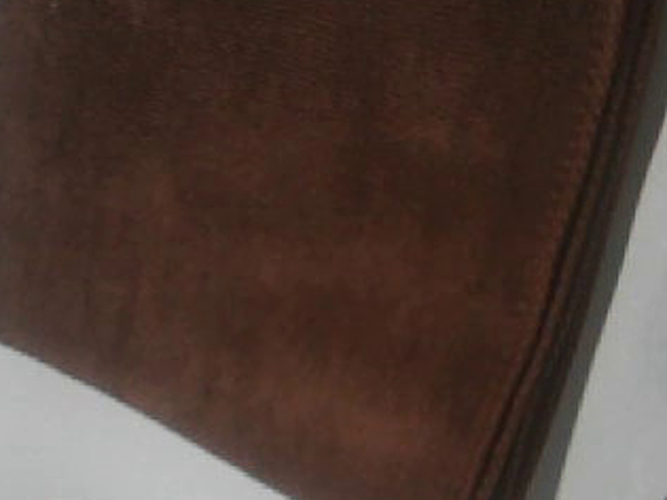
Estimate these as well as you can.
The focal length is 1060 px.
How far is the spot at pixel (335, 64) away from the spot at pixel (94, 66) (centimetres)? 6.8 cm.
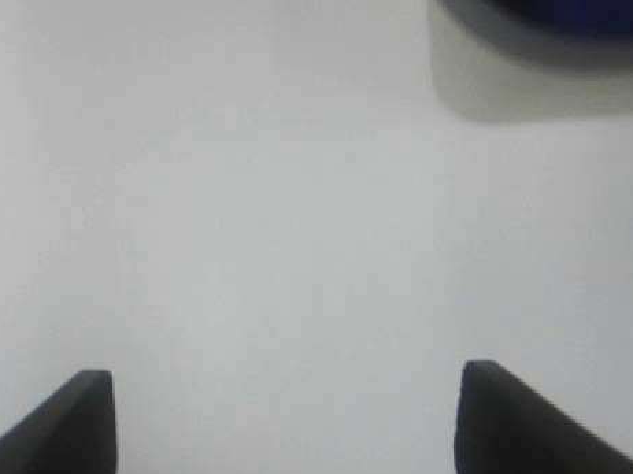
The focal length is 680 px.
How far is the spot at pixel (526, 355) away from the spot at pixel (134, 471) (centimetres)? 22.8 cm.
